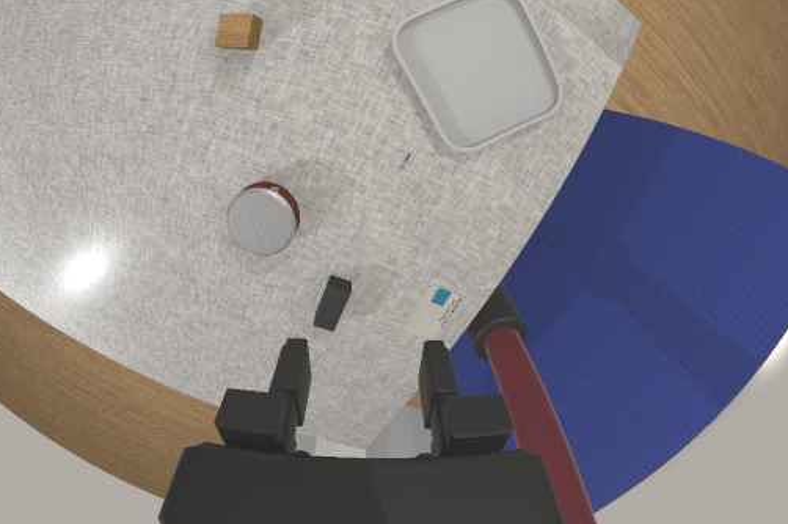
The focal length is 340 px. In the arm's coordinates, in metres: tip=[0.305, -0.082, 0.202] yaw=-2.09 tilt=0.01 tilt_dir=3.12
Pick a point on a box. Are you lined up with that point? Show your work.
Box: pixel (333, 303)
Where the gripper would land: (367, 179)
Offset right in the image ≈ -0.041 m
Offset up in the image ≈ -0.155 m
Image right, in the arm's axes = (cos(yaw), sin(yaw)) = (cos(-2.09), sin(-2.09)) = (-0.496, -0.868)
Image up, in the arm's axes = (-sin(yaw), cos(yaw)) = (0.868, -0.496)
Move = offset right × image right + offset up × image up = -0.041 × (-0.496, -0.868) + (-0.155) × (0.868, -0.496) = (-0.114, 0.112) m
Target = tip + move = (0.305, -0.082) + (-0.114, 0.112) = (0.191, 0.030) m
Length of the move = √((-0.114)² + 0.112²) = 0.160 m
Lined up (within 0.02 m)? 0.160 ≥ 0.02, so no
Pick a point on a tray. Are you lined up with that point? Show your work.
Tray: pixel (477, 66)
Where the gripper would land: (367, 179)
Offset right in the image ≈ 0.119 m
Offset up in the image ≈ 0.140 m
Image right, in the arm's axes = (cos(yaw), sin(yaw)) = (cos(-2.09), sin(-2.09)) = (-0.496, -0.868)
Image up, in the arm's axes = (-sin(yaw), cos(yaw)) = (0.868, -0.496)
Move = offset right × image right + offset up × image up = 0.119 × (-0.496, -0.868) + 0.140 × (0.868, -0.496) = (0.062, -0.173) m
Target = tip + move = (0.305, -0.082) + (0.062, -0.173) = (0.367, -0.255) m
Length of the move = √(0.062² + (-0.173)²) = 0.184 m
Lined up (within 0.02 m)? 0.184 ≥ 0.02, so no
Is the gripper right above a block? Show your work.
Block: pixel (239, 32)
Where the gripper would land: (367, 179)
Offset right in the image ≈ -0.130 m
Offset up in the image ≈ 0.172 m
Image right, in the arm's axes = (cos(yaw), sin(yaw)) = (cos(-2.09), sin(-2.09)) = (-0.496, -0.868)
Image up, in the arm's axes = (-sin(yaw), cos(yaw)) = (0.868, -0.496)
Move = offset right × image right + offset up × image up = -0.130 × (-0.496, -0.868) + 0.172 × (0.868, -0.496) = (0.214, 0.028) m
Target = tip + move = (0.305, -0.082) + (0.214, 0.028) = (0.519, -0.054) m
Length of the move = √(0.214² + 0.028²) = 0.216 m
Lined up (within 0.02 m)? 0.216 ≥ 0.02, so no
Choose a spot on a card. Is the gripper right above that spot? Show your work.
Card: pixel (432, 312)
Where the gripper would land: (367, 179)
Offset right in the image ≈ 0.097 m
Offset up in the image ≈ -0.189 m
Image right, in the arm's axes = (cos(yaw), sin(yaw)) = (cos(-2.09), sin(-2.09)) = (-0.496, -0.868)
Image up, in the arm's axes = (-sin(yaw), cos(yaw)) = (0.868, -0.496)
Move = offset right × image right + offset up × image up = 0.097 × (-0.496, -0.868) + (-0.189) × (0.868, -0.496) = (-0.212, 0.010) m
Target = tip + move = (0.305, -0.082) + (-0.212, 0.010) = (0.093, -0.072) m
Length of the move = √((-0.212)² + 0.010²) = 0.212 m
Lined up (within 0.02 m)? 0.212 ≥ 0.02, so no
